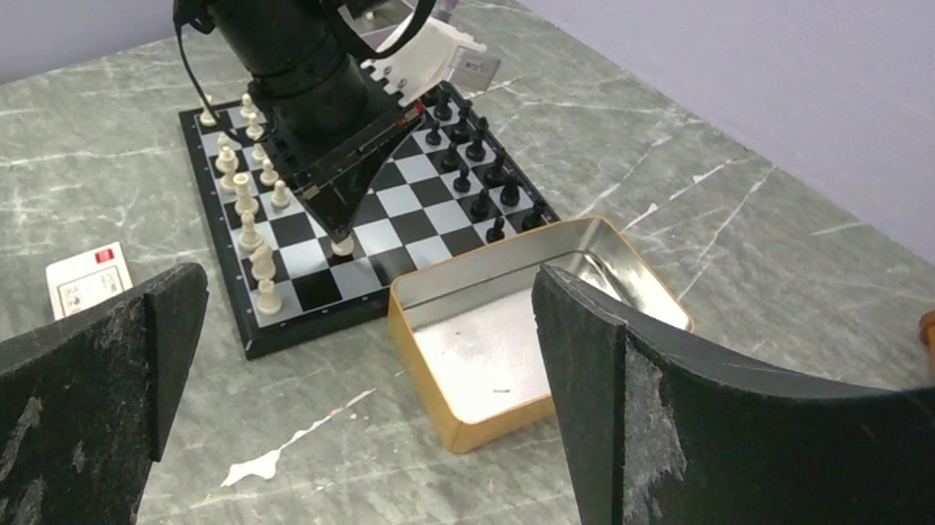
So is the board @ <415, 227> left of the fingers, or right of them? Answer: Right
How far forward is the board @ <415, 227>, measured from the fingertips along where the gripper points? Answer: 215 millimetres
